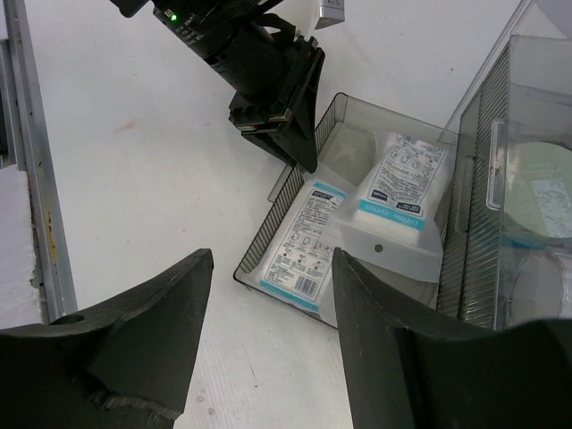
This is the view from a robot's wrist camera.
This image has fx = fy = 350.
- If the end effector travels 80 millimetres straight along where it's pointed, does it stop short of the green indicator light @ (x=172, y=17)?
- Yes.
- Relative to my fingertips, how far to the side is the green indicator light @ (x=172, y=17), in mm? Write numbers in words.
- Left seventy-nine millimetres.
